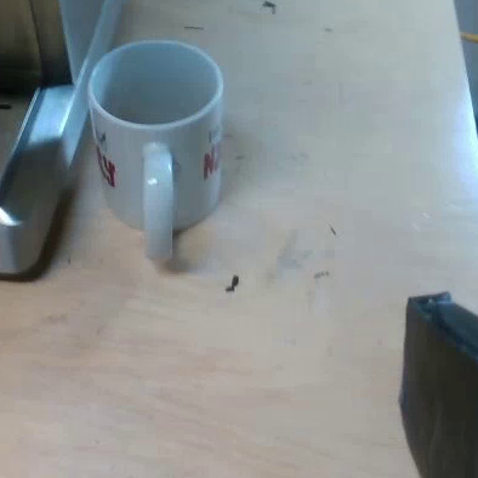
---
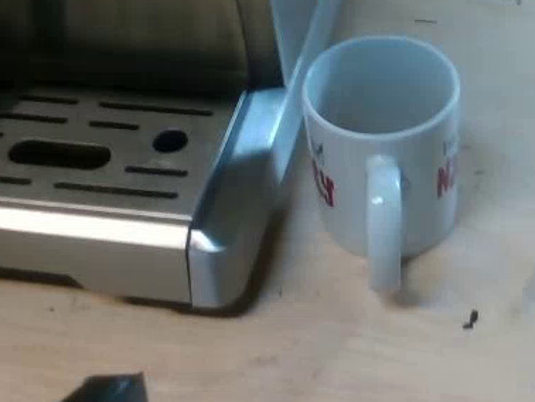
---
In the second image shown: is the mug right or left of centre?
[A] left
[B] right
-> B
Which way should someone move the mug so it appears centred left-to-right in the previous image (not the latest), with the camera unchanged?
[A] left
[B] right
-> B
